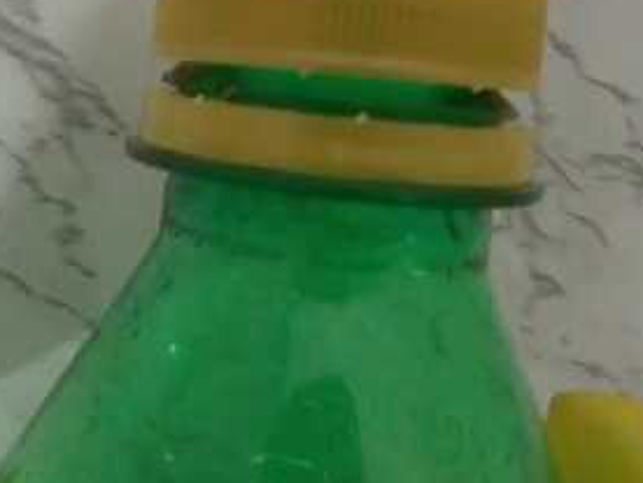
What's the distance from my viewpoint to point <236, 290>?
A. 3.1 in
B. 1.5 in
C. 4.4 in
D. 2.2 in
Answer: A.
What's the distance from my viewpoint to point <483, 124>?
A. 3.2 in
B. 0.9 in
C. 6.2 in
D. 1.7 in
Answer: A.
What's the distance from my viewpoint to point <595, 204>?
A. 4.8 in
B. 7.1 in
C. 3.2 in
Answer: A.
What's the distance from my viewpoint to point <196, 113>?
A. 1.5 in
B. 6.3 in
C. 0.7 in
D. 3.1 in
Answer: D.
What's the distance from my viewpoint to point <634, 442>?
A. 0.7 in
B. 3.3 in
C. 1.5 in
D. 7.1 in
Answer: B.
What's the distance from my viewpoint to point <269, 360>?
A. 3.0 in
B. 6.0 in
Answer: A.
